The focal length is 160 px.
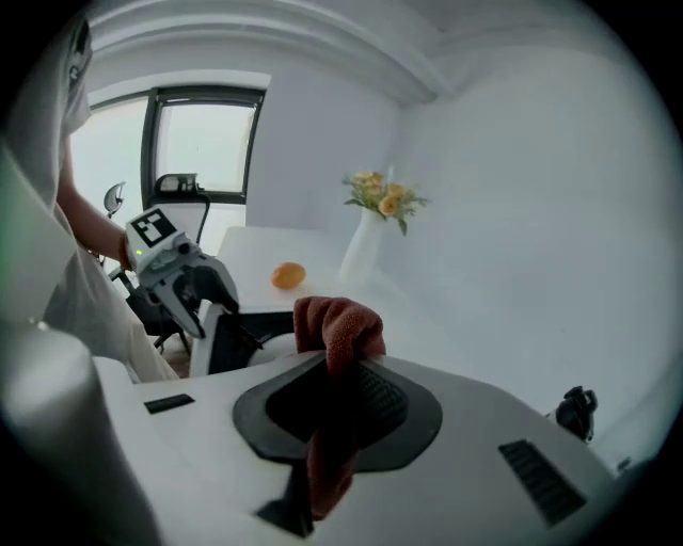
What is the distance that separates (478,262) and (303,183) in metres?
1.219

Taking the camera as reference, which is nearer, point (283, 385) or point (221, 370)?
point (283, 385)

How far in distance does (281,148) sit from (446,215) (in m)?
1.138

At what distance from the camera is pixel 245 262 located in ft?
1.521

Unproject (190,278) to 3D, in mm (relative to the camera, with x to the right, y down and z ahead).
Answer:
(-232, 11, 197)

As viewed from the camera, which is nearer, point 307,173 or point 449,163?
point 449,163

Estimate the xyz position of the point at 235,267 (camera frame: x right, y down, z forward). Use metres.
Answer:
(-0.311, -0.014, 0.430)

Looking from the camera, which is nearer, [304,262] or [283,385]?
[283,385]

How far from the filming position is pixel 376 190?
0.376 metres

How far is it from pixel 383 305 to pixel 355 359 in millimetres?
402

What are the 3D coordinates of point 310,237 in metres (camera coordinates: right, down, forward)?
(-0.147, -0.169, 0.770)

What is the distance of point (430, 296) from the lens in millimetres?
921

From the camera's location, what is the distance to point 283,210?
44.62 inches

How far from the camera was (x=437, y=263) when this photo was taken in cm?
88.9

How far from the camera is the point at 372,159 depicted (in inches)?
46.14

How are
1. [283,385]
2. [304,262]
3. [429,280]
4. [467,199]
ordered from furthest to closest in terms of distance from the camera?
[429,280]
[467,199]
[304,262]
[283,385]

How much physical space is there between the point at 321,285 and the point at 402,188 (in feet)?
1.107

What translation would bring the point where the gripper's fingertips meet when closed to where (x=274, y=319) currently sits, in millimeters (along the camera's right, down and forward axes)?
(-93, 20, 125)

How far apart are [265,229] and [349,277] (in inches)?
19.16

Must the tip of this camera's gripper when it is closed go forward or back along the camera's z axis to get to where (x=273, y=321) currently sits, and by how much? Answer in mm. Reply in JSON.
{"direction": "forward", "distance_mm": 122}

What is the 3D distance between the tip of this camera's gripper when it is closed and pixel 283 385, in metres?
0.049

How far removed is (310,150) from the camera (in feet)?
3.165

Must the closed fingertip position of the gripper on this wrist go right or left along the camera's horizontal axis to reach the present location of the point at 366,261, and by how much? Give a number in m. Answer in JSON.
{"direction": "right", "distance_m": 0.087}

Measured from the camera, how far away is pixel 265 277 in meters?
0.429

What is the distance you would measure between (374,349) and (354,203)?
0.402 m

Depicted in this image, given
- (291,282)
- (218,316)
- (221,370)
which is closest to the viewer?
(221,370)

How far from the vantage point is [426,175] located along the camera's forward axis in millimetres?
910
